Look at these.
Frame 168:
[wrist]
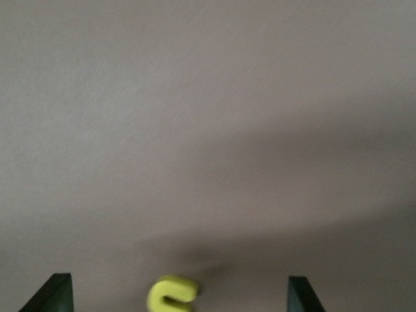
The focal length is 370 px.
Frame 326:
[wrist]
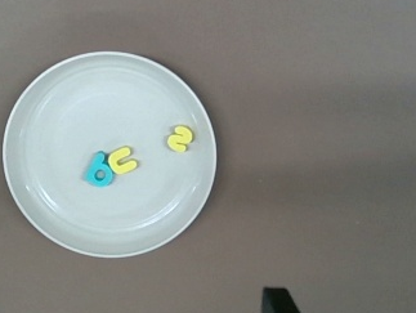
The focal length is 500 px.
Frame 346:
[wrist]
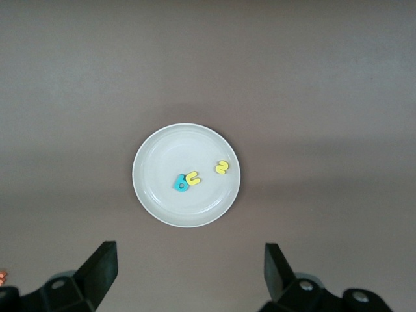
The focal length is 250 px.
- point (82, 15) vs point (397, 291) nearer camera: point (82, 15)
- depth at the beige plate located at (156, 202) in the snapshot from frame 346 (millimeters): 489
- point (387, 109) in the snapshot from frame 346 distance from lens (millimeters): 455
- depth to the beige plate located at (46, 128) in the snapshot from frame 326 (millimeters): 463
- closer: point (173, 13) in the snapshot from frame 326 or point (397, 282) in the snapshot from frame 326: point (173, 13) in the snapshot from frame 326
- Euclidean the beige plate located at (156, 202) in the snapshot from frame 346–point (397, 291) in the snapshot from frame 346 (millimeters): 538
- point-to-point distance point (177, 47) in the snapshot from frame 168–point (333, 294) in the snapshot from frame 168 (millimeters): 161
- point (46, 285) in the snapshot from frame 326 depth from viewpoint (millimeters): 514
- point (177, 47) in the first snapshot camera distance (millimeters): 201
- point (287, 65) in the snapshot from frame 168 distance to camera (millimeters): 195
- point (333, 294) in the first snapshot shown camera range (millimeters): 205
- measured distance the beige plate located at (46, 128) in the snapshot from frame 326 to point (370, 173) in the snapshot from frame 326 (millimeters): 317
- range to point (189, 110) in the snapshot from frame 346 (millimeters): 461
